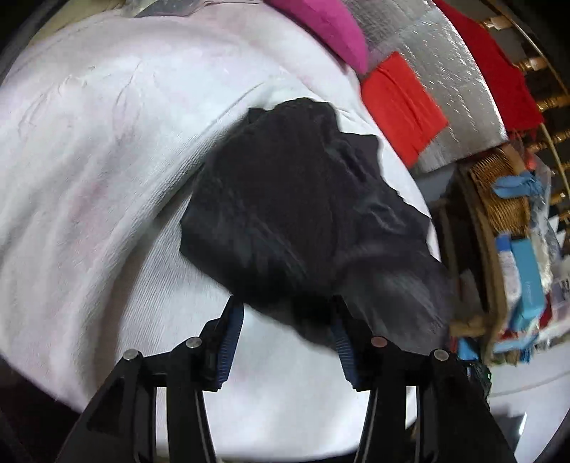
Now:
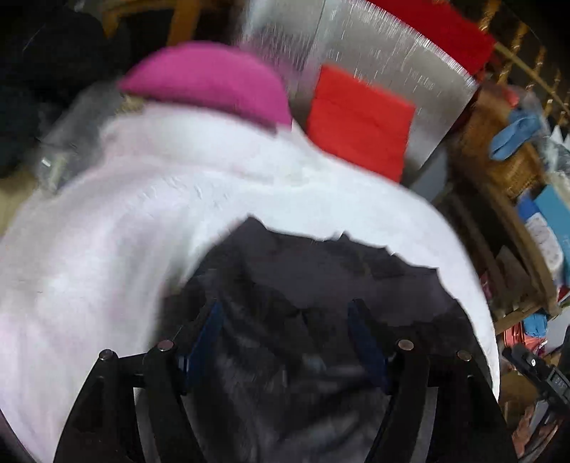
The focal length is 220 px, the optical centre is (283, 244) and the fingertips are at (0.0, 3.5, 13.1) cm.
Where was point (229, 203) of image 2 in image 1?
[299, 94]
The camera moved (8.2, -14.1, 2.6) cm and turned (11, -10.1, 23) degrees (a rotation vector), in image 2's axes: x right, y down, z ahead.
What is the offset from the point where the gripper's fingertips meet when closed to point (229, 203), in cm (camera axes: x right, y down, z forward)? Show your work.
Match in image 1: (299, 94)
Lens distortion: too large to triangulate
Estimated depth ≈ 35.4 cm
Right of the camera ≈ -8.9 cm
Down from the camera ≈ -6.8 cm
Offset = (right, down, depth) - fingertips = (-8.9, -6.8, 35.4) - (0.0, 3.5, 13.1) = (-8.9, -10.3, 22.3) cm
If I closed now, would that point be between the fingertips? no
